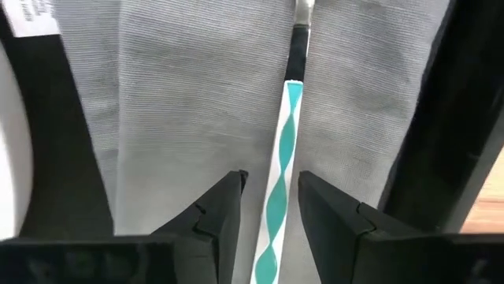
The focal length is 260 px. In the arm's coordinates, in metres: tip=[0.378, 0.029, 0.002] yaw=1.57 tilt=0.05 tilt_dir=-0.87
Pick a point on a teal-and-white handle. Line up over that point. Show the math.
Teal-and-white handle: pixel (285, 158)
Spot straight below the gripper: (276, 186)
Gap right in the picture ≈ 0.004 m
Gap up in the picture ≈ 0.013 m
Picture right, in the arm's axes = (cos(yaw), sin(yaw)) = (cos(1.57), sin(1.57)) = (0.001, 1.000)
Picture up, in the arm's axes = (-sin(yaw), cos(yaw)) = (-1.000, 0.001)
Move = gap right * picture right + gap up * picture up = 0.004 * (0.001, 1.000) + 0.013 * (-1.000, 0.001) = (-0.013, 0.004) m
Target = tip + move = (0.378, 0.029) + (-0.013, 0.004) = (0.365, 0.033) m
Distance to move = sqrt((-0.013)^2 + 0.004^2) = 0.014 m
Lined up before moving (within 0.02 m)? 0.014 < 0.02, so yes
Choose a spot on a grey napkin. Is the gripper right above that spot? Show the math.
Grey napkin: pixel (189, 118)
Spot straight below the gripper: (276, 186)
Gap right in the picture ≈ -0.035 m
Gap up in the picture ≈ 0.029 m
Picture right, in the arm's axes = (cos(yaw), sin(yaw)) = (cos(1.57), sin(1.57)) = (0.001, 1.000)
Picture up, in the arm's axes = (-sin(yaw), cos(yaw)) = (-1.000, 0.001)
Move = gap right * picture right + gap up * picture up = -0.035 * (0.001, 1.000) + 0.029 * (-1.000, 0.001) = (-0.029, -0.035) m
Target = tip + move = (0.378, 0.029) + (-0.029, -0.035) = (0.349, -0.006) m
Distance to move = sqrt((-0.029)^2 + (-0.035)^2) = 0.045 m
Lined up (within 0.02 m)? 0.045 >= 0.02, so no
